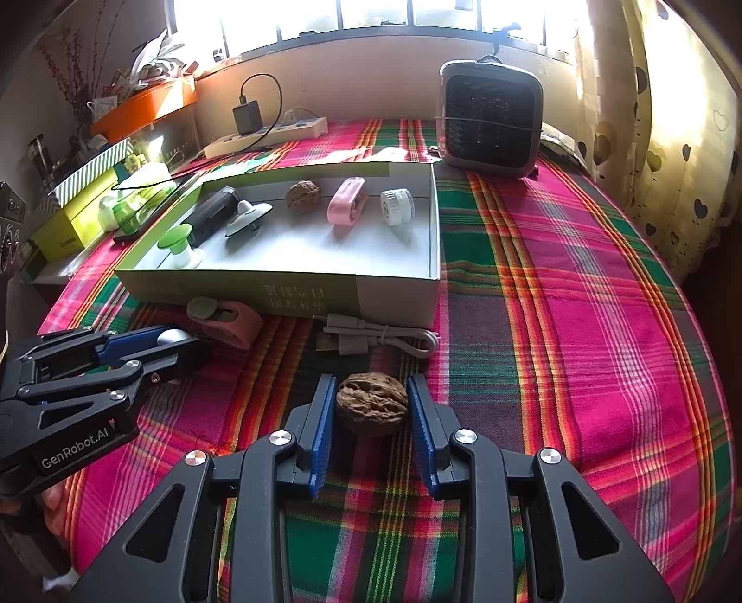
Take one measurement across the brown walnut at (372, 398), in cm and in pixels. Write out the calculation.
True span ≈ 2.5 cm
Edges: (372, 372), (372, 436)
Span in pixels = 436 - 372 = 64 px
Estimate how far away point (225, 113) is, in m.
0.496
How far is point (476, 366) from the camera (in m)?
0.132
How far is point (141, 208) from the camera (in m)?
0.316
